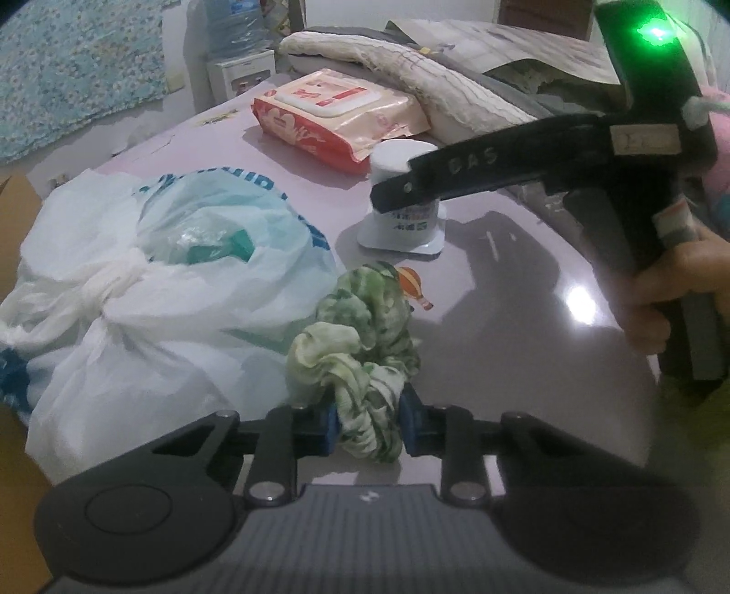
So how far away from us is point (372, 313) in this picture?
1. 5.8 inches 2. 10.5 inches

1

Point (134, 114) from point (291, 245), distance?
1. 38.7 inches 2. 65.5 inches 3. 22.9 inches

2

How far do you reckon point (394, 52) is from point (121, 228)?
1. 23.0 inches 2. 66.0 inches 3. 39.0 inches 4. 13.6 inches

4

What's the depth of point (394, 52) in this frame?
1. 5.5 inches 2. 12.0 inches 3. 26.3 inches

2

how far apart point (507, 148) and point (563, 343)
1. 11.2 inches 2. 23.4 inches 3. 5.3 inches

3

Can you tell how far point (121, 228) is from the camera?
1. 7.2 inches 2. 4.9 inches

2

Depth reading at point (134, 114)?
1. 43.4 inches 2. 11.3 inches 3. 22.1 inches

1

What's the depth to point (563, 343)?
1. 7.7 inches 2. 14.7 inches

1

